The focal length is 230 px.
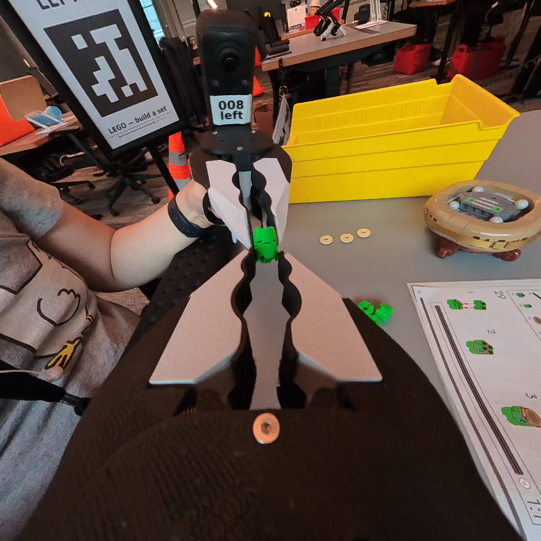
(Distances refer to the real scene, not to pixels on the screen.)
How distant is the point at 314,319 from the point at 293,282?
2.4cm

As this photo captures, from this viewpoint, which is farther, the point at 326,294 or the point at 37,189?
the point at 37,189

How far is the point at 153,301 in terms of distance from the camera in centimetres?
28.2

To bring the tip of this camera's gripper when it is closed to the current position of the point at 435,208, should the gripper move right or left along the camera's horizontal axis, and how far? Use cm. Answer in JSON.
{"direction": "right", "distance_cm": 18.2}

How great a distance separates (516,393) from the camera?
0.549 feet

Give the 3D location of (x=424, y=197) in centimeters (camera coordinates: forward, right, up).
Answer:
(34.4, 23.4, 11.0)

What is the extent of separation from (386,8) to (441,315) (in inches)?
267.84

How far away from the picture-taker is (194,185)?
26.0cm

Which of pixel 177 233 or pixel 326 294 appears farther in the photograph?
pixel 177 233

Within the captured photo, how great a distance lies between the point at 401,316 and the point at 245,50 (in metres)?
0.271

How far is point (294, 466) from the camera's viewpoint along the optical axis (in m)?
0.045

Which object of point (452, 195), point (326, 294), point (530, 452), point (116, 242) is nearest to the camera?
point (326, 294)

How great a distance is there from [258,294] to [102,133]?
0.616m

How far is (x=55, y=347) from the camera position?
0.812 ft

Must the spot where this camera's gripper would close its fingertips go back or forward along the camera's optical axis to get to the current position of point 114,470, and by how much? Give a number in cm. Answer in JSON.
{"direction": "back", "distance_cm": 10.9}

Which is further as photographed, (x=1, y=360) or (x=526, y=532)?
(x=1, y=360)

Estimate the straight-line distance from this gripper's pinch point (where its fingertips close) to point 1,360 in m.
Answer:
0.256

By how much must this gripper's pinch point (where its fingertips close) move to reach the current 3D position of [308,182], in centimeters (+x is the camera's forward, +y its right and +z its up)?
(20.9, 6.2, 12.7)

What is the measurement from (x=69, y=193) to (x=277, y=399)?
357.3 centimetres

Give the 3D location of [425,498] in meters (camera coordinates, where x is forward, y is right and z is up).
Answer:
(0.041, 0.028, -0.041)

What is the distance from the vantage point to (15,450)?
0.643 ft

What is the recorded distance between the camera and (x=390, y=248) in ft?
0.950

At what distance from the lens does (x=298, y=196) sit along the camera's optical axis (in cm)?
38.7

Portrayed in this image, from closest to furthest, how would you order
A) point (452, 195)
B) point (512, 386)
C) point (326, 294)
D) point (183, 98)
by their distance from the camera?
point (326, 294) < point (512, 386) < point (452, 195) < point (183, 98)

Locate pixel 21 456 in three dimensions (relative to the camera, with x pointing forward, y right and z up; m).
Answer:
(0.198, -0.217, -0.162)

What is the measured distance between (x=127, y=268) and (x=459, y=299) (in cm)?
43.9

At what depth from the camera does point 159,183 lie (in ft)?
8.006
